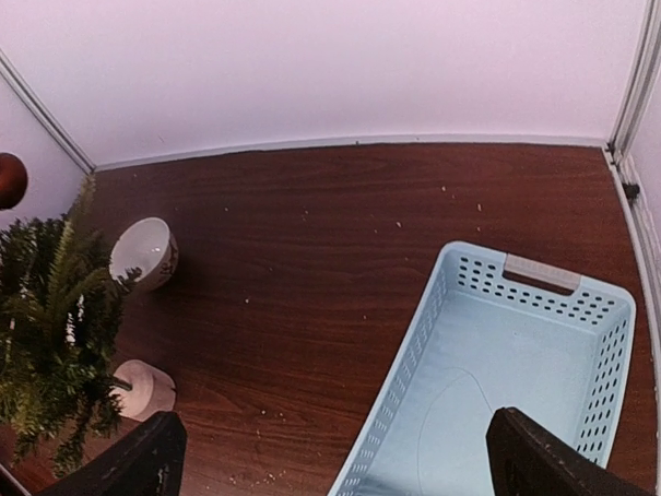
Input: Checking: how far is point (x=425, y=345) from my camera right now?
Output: The camera is 38.8 cm from point (x=425, y=345).
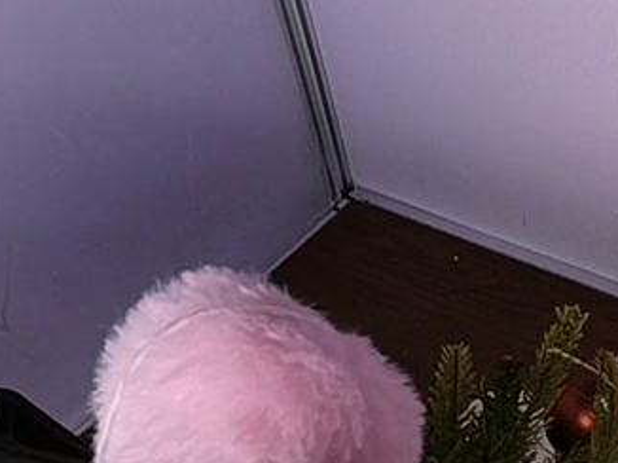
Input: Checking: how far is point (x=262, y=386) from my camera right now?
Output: The camera is 9.5 cm from point (x=262, y=386).
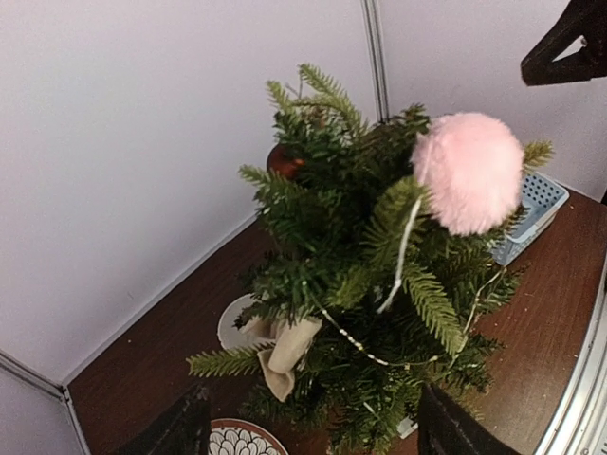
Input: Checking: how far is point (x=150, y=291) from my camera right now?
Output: The camera is 63.9 cm from point (x=150, y=291).
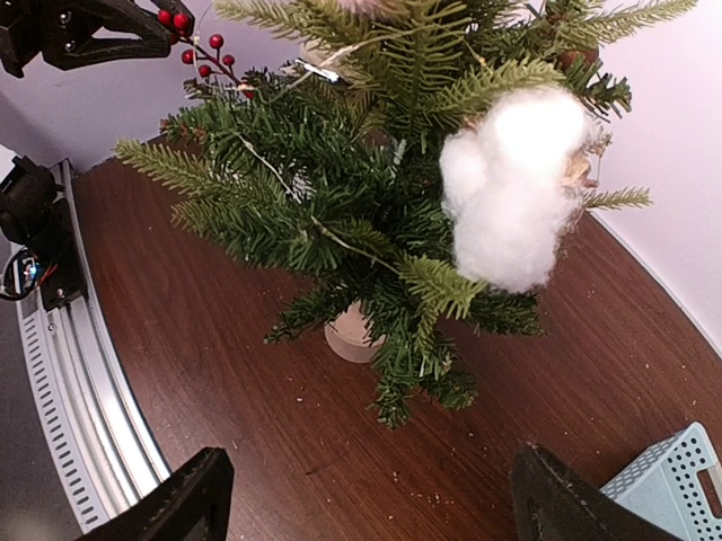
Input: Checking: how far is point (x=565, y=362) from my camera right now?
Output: The camera is 42.0 cm from point (x=565, y=362).
